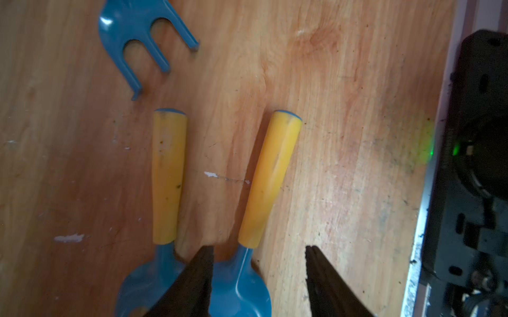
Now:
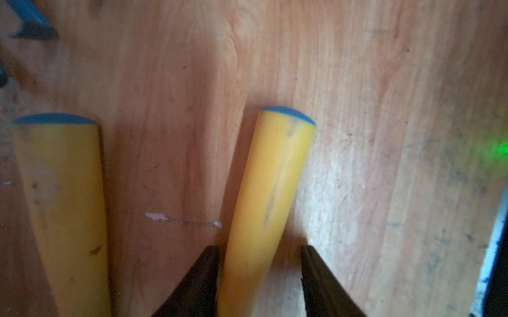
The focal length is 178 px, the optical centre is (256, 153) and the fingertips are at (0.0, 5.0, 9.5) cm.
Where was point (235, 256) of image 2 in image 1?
[255, 189]
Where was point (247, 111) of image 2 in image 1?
[269, 115]
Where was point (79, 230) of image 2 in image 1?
[175, 171]
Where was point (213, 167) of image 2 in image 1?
[247, 146]
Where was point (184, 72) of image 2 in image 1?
[236, 93]
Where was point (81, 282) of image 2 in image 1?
[170, 202]
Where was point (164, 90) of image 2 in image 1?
[224, 101]
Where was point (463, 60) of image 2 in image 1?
[394, 95]
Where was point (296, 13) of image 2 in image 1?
[299, 66]
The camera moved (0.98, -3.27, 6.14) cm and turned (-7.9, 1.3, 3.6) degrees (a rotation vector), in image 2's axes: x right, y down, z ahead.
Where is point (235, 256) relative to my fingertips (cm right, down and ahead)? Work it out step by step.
In image 1: (255, 189)
Lens distortion: small
With the camera's turn undone = (255, 189) rotated by (7.9, -1.3, -3.6) degrees = (252, 164)
Disparity in y = 164 − 256 = -92 px
Pixels from centre = 164 − 153 = 11 px
Depth = (focal length × move down − pixels from centre × move ahead) ÷ disparity = (178 × (-3.27) − 11 × 6.14) ÷ (-92) = (-582.06 − 67.54) ÷ (-92) = -649.6 ÷ (-92) = 7.1 cm
Right of the camera ≈ -0.9 cm
Down from the camera ≈ 3.8 cm
From the fingertips = (right, down, depth) − fingertips = (-0.9, 3.8, 7.1) − (0.0, 5.0, 9.5) = (-0.9, -1.2, -2.4) cm
Between the fingers? no
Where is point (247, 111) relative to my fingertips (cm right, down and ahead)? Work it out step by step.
In image 1: (269, 115)
Lens distortion: small, but non-square pixels can throw off triangulation
Estimated depth ≈ 8.9 cm
Right of the camera = (x − centre x) × depth ÷ focal length = (247 − 256) × 8.9 ÷ 178 = -0.5 cm
Down from the camera = (y − centre y) × depth ÷ focal length = (111 − 153) × 8.9 ÷ 178 = -2.1 cm
From the fingertips = (right, down, depth) − fingertips = (-0.5, -2.1, 8.9) − (0.0, 5.0, 9.5) = (-0.5, -7.1, -0.6) cm
Between the fingers? no
